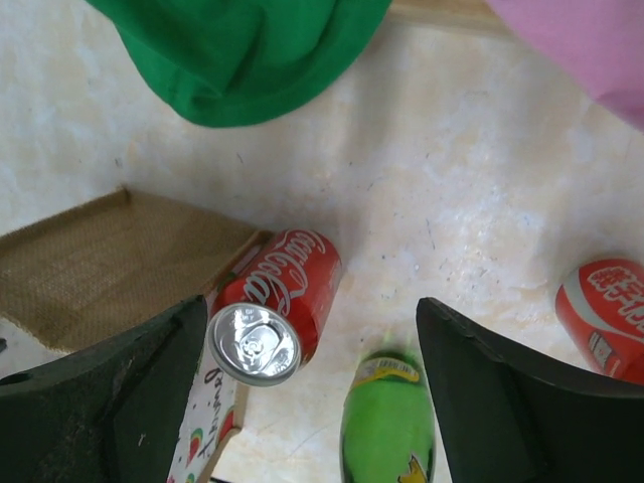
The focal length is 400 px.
Estimate the distance between the camera and point x=210, y=226.
30.8 centimetres
Can you tell how far the bottle at x=387, y=423 is from the camera?
25.7 centimetres
the depth at point x=219, y=240?
29.9 centimetres
What's the distance to point x=436, y=192 from the camera position?
28.0 centimetres
What's the distance to point x=113, y=217 from the camera position?
29.1 centimetres
What's the depth of point x=83, y=216 in this frame?
27.3 centimetres
how far apart point x=113, y=217 and the bottle at x=387, y=423
24.3 centimetres
